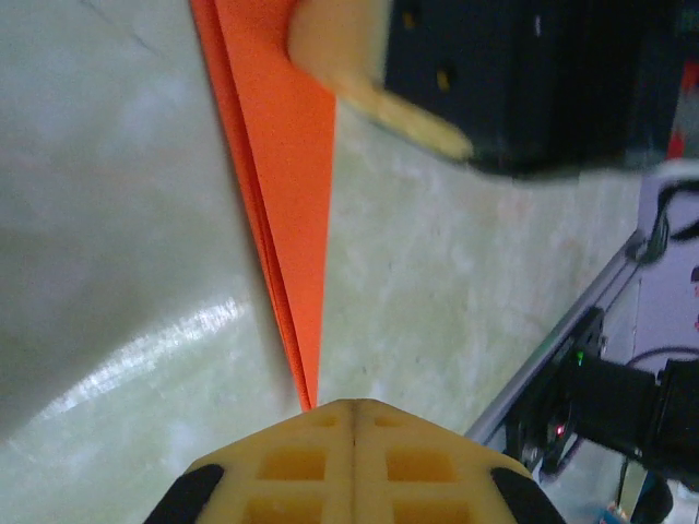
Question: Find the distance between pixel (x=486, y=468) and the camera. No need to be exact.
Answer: Roughly 6 centimeters.

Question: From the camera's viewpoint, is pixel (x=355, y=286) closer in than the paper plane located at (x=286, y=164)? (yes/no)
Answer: No.

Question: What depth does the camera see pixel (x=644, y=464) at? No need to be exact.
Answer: Somewhere near 31 centimeters.

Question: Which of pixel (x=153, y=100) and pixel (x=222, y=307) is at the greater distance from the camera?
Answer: The farther one is pixel (x=222, y=307).

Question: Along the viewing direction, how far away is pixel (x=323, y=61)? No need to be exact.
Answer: Looks like 12 centimeters.

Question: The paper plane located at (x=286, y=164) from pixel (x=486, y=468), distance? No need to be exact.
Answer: That's roughly 10 centimeters.

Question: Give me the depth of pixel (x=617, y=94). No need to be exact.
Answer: It's 9 centimeters away.

